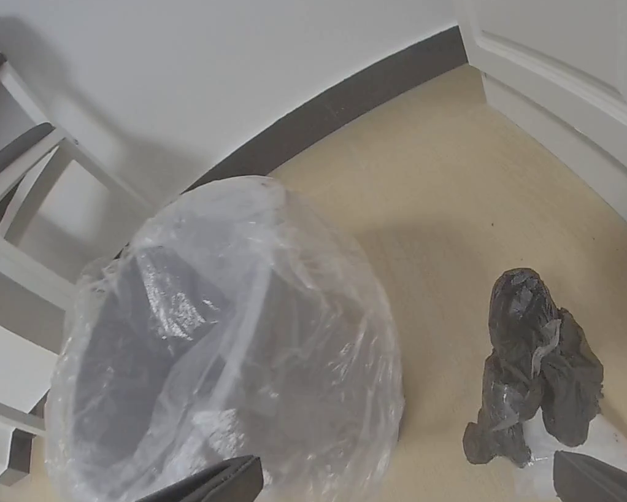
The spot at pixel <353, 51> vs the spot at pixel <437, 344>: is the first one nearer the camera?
no
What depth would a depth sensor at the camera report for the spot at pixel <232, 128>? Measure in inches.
28.1 inches
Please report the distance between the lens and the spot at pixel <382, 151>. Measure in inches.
23.2 inches
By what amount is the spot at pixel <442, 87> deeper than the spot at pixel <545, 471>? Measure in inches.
18.7 inches
